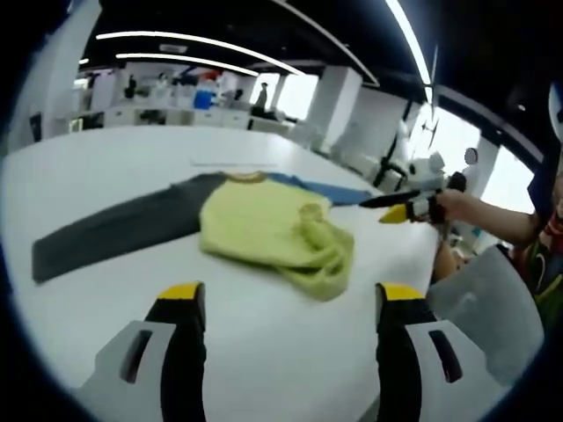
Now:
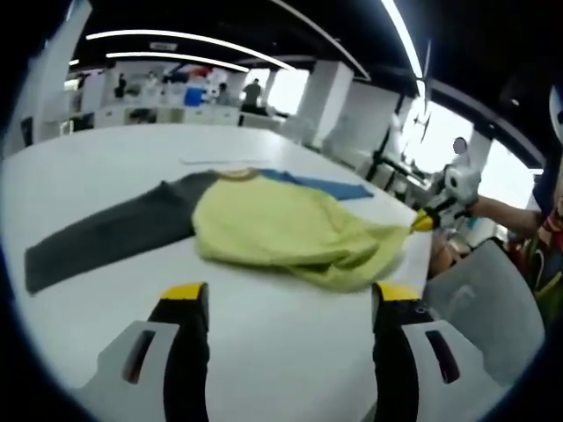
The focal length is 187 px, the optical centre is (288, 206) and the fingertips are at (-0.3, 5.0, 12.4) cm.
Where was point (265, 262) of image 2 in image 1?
[267, 261]
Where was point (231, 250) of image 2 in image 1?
[236, 248]
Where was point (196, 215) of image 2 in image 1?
[203, 213]
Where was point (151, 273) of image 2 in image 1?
[156, 267]
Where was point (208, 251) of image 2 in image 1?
[213, 247]
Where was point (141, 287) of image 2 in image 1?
[144, 279]
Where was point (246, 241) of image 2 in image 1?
[251, 240]
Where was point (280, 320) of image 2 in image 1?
[278, 317]
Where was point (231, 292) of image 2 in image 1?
[233, 288]
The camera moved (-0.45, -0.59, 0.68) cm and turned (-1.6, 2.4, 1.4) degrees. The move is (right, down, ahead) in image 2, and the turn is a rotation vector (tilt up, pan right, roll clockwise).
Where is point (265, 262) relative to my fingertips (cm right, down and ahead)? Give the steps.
In image 1: (267, 261)
Lens distortion: small
With the camera's turn undone = (267, 261) rotated by (1.6, -2.4, -1.4) degrees = (261, 256)
Disparity in y = 256 − 262 = -6 px, too small to triangulate
Estimated depth ≈ 22.6 cm
Right of the camera ≈ -2.9 cm
Down from the camera ≈ 7.0 cm
From the fingertips = (right, down, depth) − fingertips = (-2.9, 7.0, 22.6) − (-0.3, 5.0, 12.4) = (-2.6, 2.0, 10.2) cm
Would the fingertips close on that exact spot? no
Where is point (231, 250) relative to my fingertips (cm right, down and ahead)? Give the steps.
In image 1: (236, 248)
Lens distortion: small
With the camera's turn undone = (236, 248) rotated by (1.6, -2.4, -1.4) degrees = (229, 244)
Disparity in y = 244 − 250 = -6 px, too small to triangulate
Estimated depth ≈ 23.1 cm
Right of the camera ≈ -7.4 cm
Down from the camera ≈ 5.6 cm
From the fingertips = (right, down, depth) − fingertips = (-7.4, 5.6, 23.1) − (-0.3, 5.0, 12.4) = (-7.1, 0.6, 10.7) cm
Would the fingertips close on that exact spot? no
